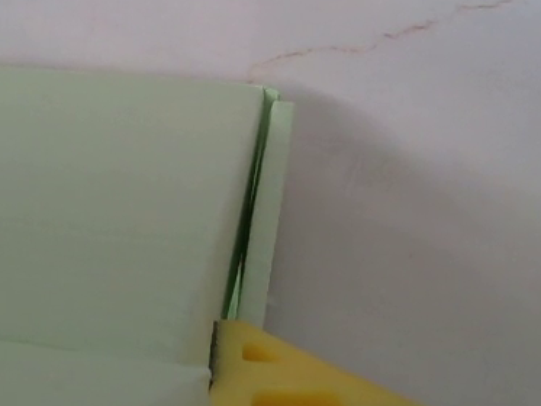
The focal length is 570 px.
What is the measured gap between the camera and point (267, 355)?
8.3 cm

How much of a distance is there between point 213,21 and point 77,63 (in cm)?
5.1

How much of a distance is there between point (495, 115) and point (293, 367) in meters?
0.133

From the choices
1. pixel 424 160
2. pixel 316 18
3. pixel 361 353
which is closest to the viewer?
pixel 361 353

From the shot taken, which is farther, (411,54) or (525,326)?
(411,54)

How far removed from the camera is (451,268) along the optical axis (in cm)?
16.5

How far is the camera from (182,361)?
0.079 metres

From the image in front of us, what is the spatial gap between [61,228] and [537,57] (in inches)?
6.52

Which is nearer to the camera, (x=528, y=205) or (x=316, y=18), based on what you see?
(x=528, y=205)

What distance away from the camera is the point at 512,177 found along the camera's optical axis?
0.576ft

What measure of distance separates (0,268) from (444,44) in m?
0.163

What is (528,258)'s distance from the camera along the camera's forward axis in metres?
0.166

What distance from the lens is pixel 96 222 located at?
0.091 meters

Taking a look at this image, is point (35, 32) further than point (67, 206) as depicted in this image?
Yes

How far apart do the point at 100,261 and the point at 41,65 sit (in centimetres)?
13.8

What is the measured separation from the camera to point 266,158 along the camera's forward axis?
0.142 m

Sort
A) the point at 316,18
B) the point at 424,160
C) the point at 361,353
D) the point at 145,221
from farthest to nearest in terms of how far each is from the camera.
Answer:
the point at 316,18 → the point at 424,160 → the point at 361,353 → the point at 145,221

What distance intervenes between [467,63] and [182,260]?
0.142 m

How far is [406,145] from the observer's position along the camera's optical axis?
0.590 feet

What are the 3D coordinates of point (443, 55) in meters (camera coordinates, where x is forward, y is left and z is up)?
(0.192, -0.057, 0.049)

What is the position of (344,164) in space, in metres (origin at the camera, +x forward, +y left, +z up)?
(0.178, -0.022, 0.012)

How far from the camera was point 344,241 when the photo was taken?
0.553ft

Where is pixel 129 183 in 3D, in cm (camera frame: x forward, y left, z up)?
(10.3, 2.6, 0.4)
